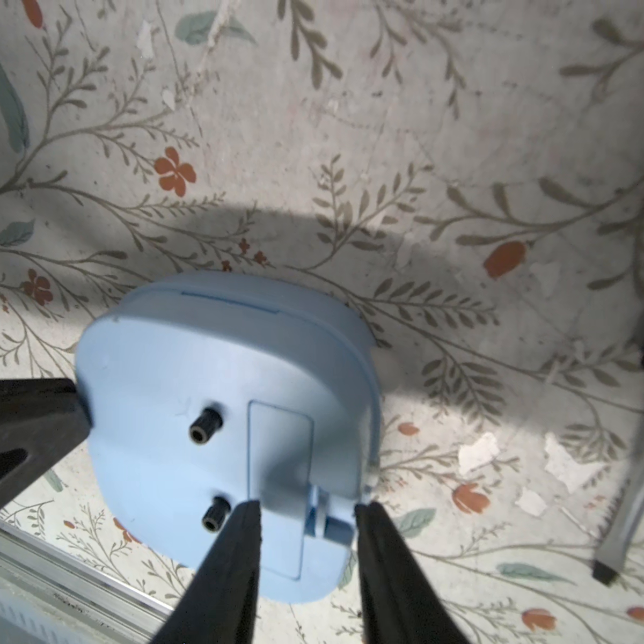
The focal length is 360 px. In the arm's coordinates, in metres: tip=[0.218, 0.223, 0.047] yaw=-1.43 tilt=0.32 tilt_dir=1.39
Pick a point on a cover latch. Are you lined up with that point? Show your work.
Cover latch: pixel (321, 509)
Spot straight below the gripper: (322, 499)
Offset right in the picture ≈ -0.001 m
Offset up in the picture ≈ -0.004 m
Picture right, in the arm's axes = (cos(yaw), sin(yaw)) = (cos(-1.43), sin(-1.43)) = (0.140, -0.990)
Picture up, in the arm's axes = (-sin(yaw), cos(yaw)) = (0.990, 0.140)
Move = offset right × picture right + offset up × picture up = -0.001 × (0.140, -0.990) + (-0.004) × (0.990, 0.140) = (-0.004, 0.000) m
Goal = tip + move = (0.218, 0.223) + (-0.004, 0.000) = (0.214, 0.223) m
Length of the move = √((-0.004)² + 0.000²) = 0.004 m
Lined up (within 0.02 m)? 0.004 < 0.02, so yes
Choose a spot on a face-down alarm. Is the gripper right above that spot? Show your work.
Face-down alarm: pixel (170, 378)
Spot straight below the gripper: (322, 499)
Offset right in the picture ≈ -0.044 m
Offset up in the picture ≈ 0.030 m
Picture right, in the arm's axes = (cos(yaw), sin(yaw)) = (cos(-1.43), sin(-1.43)) = (0.140, -0.990)
Picture up, in the arm's axes = (-sin(yaw), cos(yaw)) = (0.990, 0.140)
Move = offset right × picture right + offset up × picture up = -0.044 × (0.140, -0.990) + 0.030 × (0.990, 0.140) = (0.024, 0.048) m
Goal = tip + move = (0.218, 0.223) + (0.024, 0.048) = (0.242, 0.271) m
Length of the move = √(0.024² + 0.048²) = 0.054 m
Lined up (within 0.02 m)? 0.054 ≥ 0.02, so no
